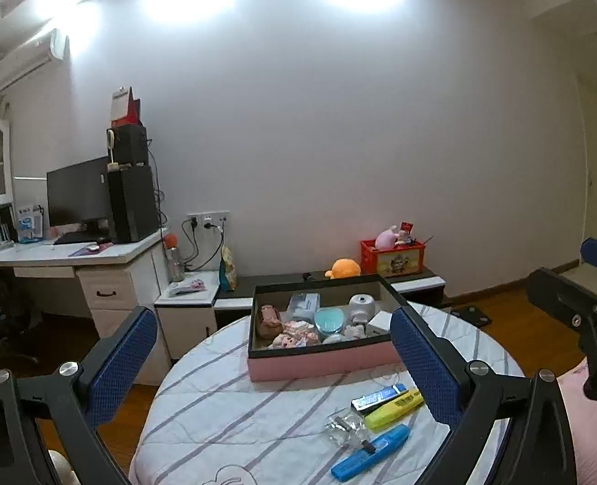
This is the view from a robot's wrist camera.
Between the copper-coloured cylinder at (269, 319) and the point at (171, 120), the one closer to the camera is the copper-coloured cylinder at (269, 319).
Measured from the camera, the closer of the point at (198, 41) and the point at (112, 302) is the point at (112, 302).
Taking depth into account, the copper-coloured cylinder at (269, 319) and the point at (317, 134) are 4.0 feet apart.
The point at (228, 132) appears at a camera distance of 4.6 feet.
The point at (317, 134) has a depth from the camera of 4.7 feet.
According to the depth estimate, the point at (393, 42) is 4.4 feet from the camera.
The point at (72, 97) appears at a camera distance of 4.0 feet.
